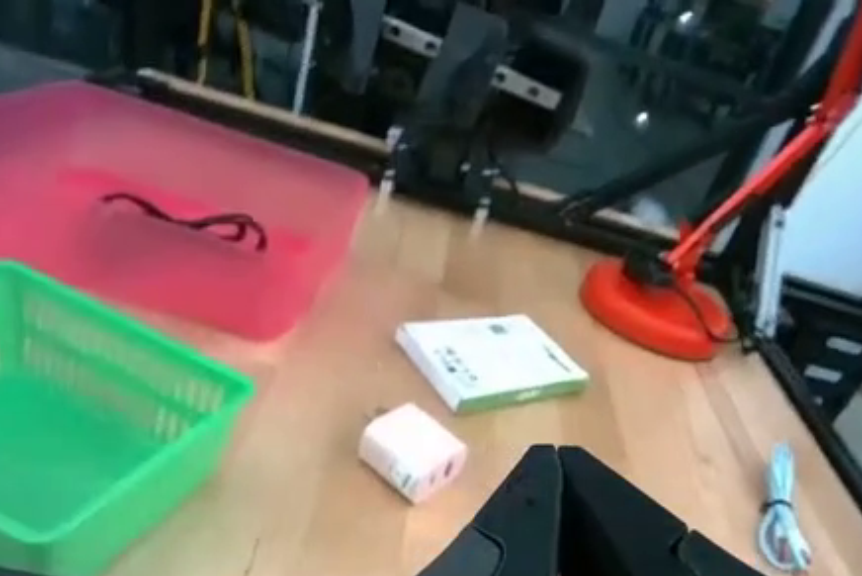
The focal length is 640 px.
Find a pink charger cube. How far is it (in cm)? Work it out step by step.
Location: (410, 448)
Edges: (373, 421), (449, 482)
Apparent size = √((449 − 373)² + (482 − 421)²) = 97 px
Actual size ≈ 5.2 cm
Distance from the camera = focal length × actual size ÷ apparent size = 640 × 5.2 ÷ 97 = 34.3 cm
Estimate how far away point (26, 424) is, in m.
0.303
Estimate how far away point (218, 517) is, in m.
0.294
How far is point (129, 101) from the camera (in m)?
0.510
